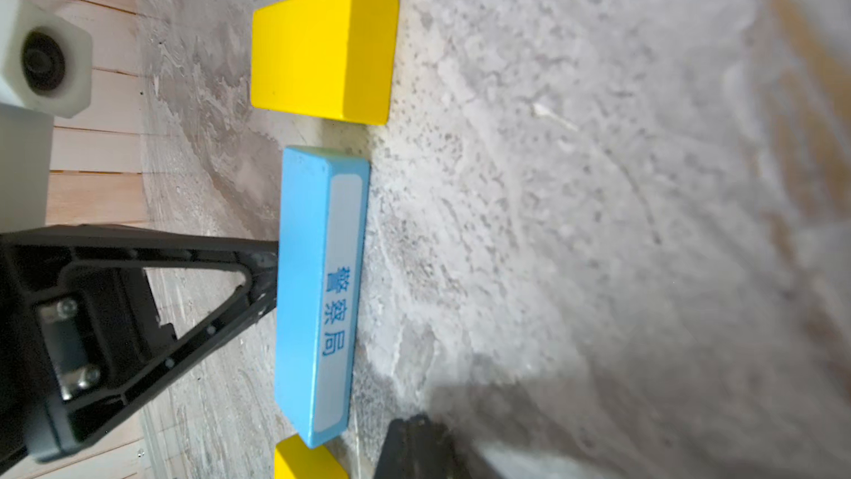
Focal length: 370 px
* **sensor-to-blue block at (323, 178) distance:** 9.8 centimetres
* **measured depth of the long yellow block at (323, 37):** 9.3 centimetres
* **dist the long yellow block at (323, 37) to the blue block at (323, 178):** 3.3 centimetres
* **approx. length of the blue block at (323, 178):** 8.5 centimetres
